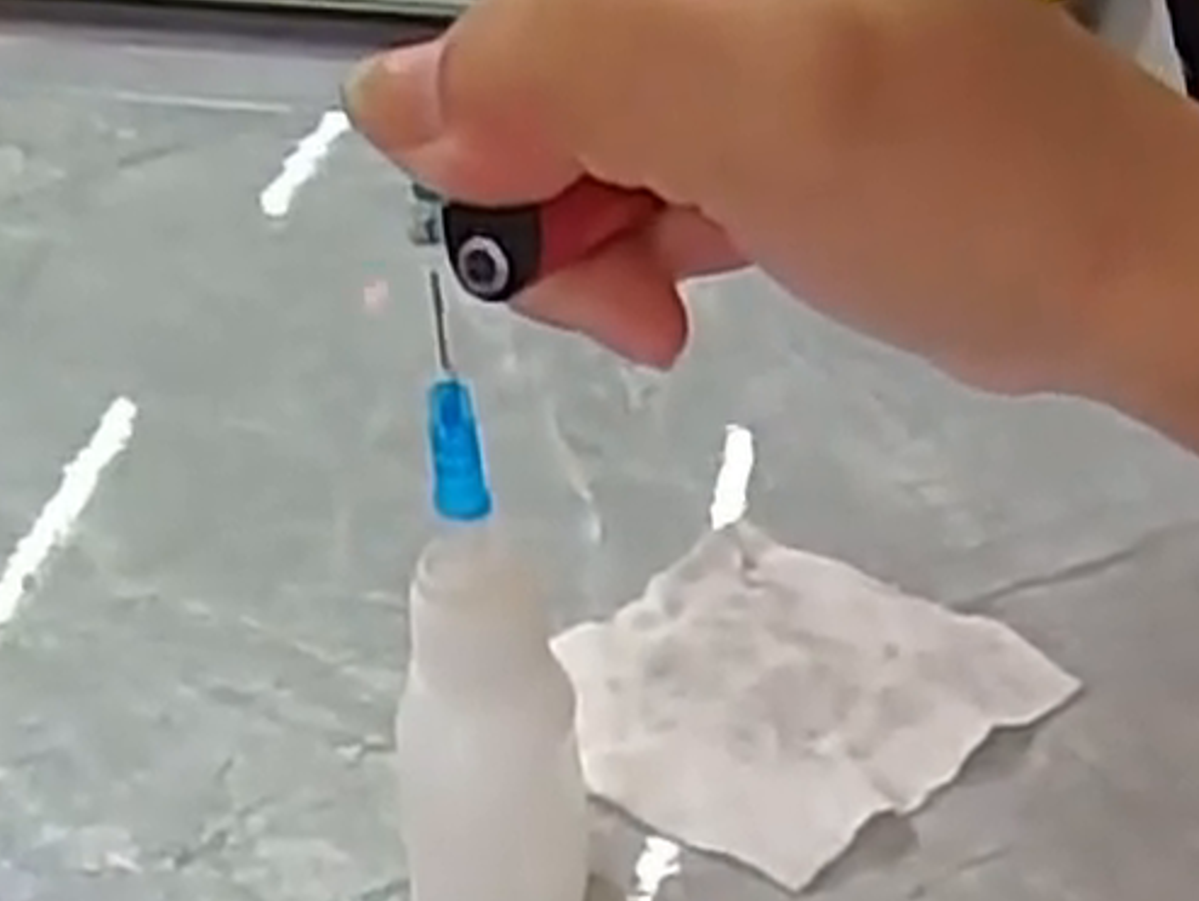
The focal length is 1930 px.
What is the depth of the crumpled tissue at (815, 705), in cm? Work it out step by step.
Endpoints: (553, 642), (1076, 691)
Physical span ~ 8.2 cm
Span in pixels = sqrt((1076 - 553)**2 + (691 - 642)**2) = 525 px
Distance = focal length * physical span / span in pixels = 1930 * 8.2 / 525 = 30.1 cm
